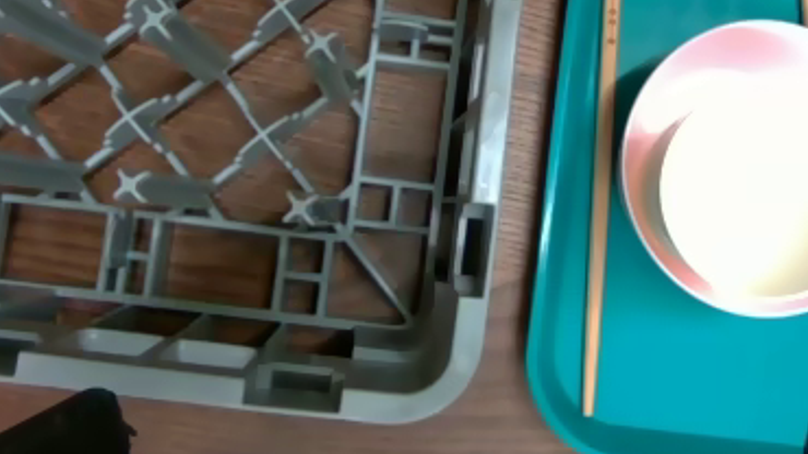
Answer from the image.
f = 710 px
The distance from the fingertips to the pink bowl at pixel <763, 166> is 23 centimetres.
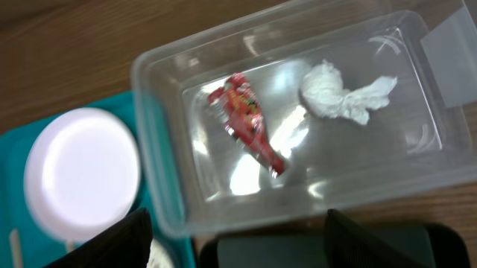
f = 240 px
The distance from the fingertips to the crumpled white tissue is 23 centimetres.
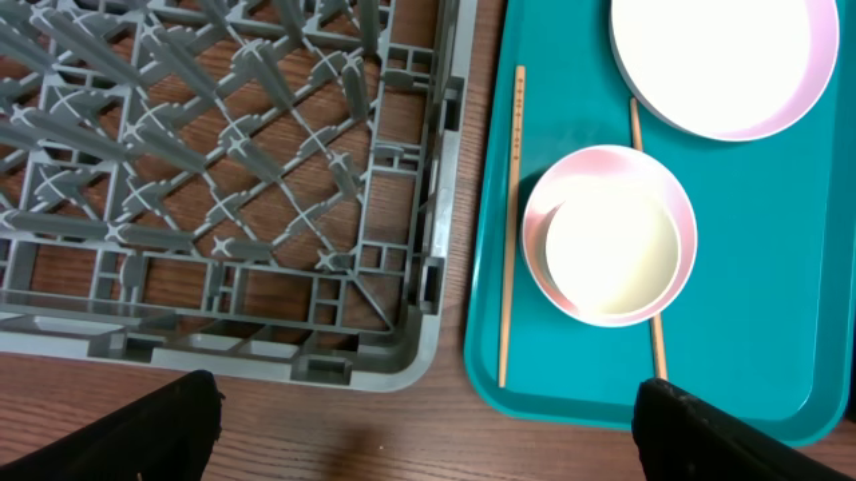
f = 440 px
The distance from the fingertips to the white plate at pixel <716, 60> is 38 centimetres.
